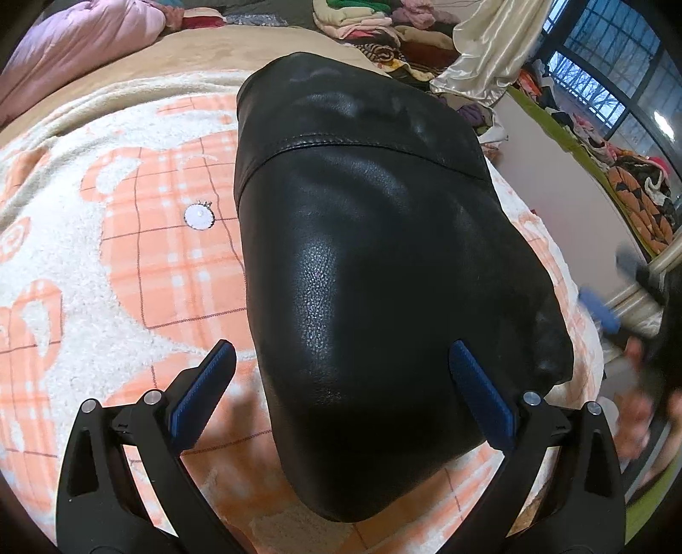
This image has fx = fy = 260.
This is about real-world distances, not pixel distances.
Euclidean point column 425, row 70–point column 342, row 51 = 79.4 cm
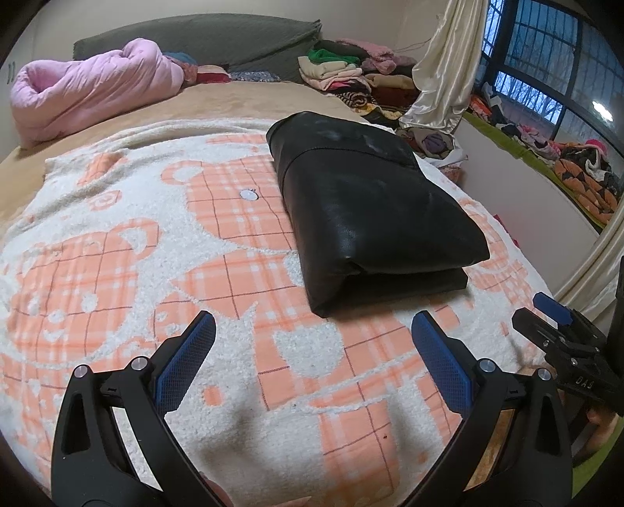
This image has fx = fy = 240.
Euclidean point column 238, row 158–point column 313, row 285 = 32.2 cm
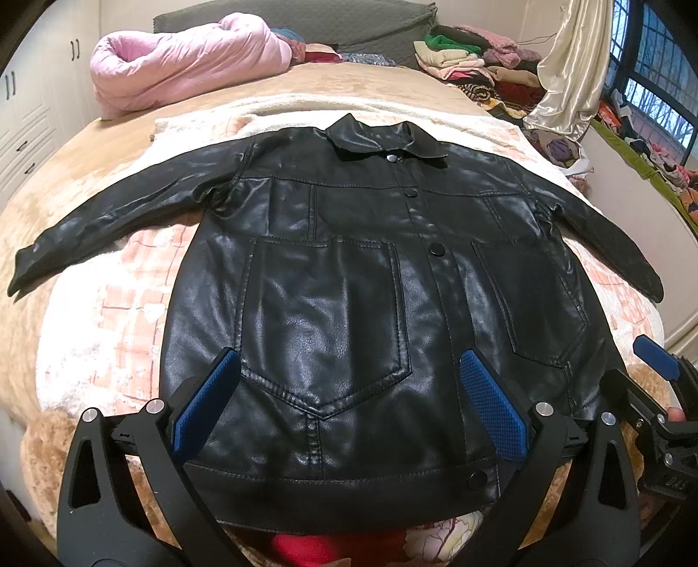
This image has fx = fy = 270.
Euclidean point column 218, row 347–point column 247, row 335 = 2.4 cm
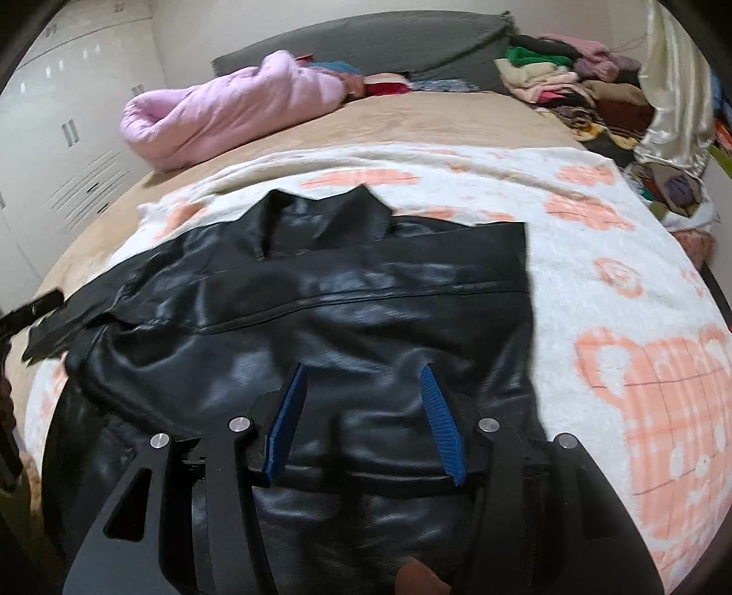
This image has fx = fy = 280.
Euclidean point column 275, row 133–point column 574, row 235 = 97.7 cm
